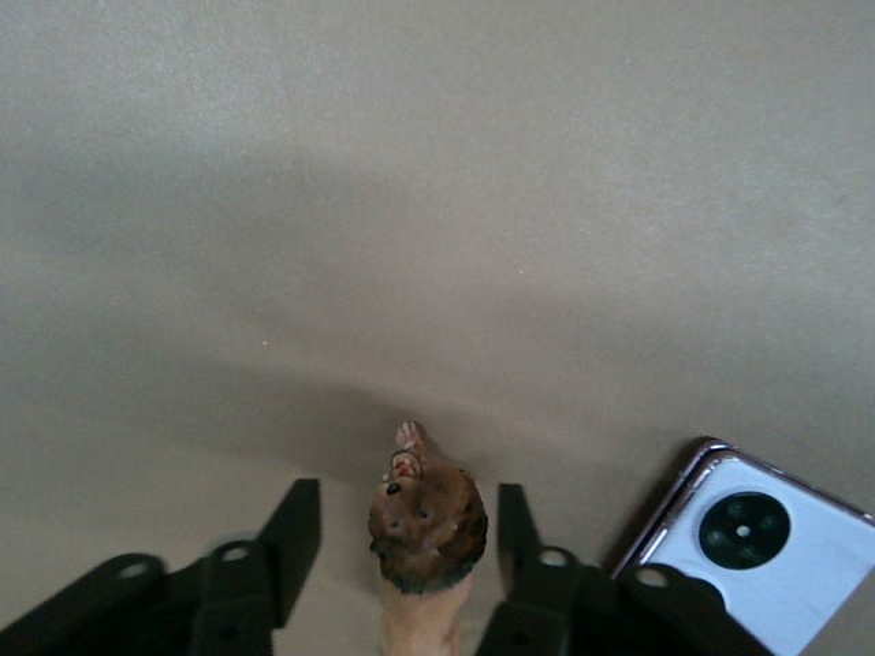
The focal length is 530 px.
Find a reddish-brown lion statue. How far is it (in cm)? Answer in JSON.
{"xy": [428, 526], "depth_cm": 13.2}
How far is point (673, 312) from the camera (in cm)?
18.2
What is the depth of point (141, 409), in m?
0.200
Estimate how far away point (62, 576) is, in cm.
22.0
